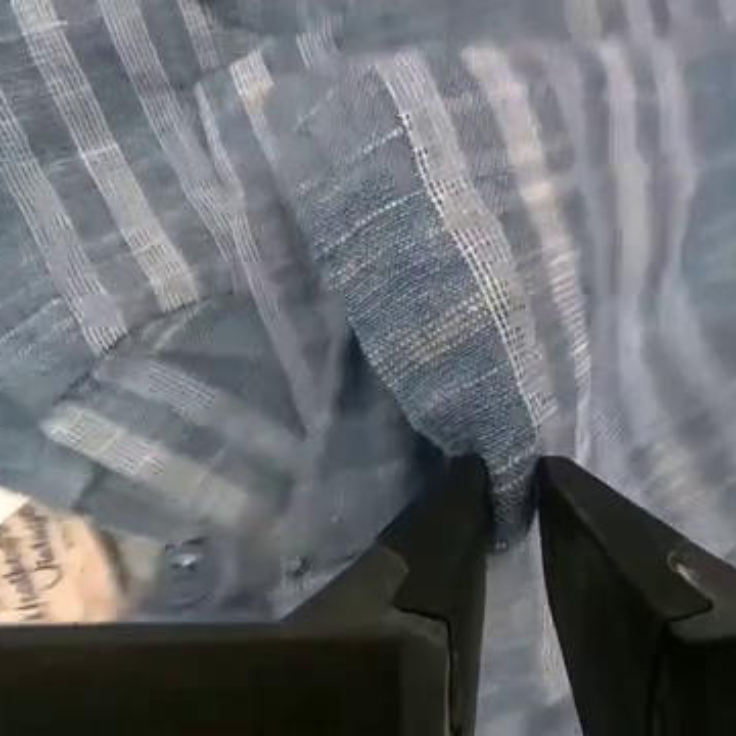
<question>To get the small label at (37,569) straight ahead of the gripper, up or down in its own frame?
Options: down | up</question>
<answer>down</answer>
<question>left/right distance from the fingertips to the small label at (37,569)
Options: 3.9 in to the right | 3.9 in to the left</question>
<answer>3.9 in to the left</answer>
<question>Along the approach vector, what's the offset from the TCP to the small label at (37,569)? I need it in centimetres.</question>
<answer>2.3 cm</answer>
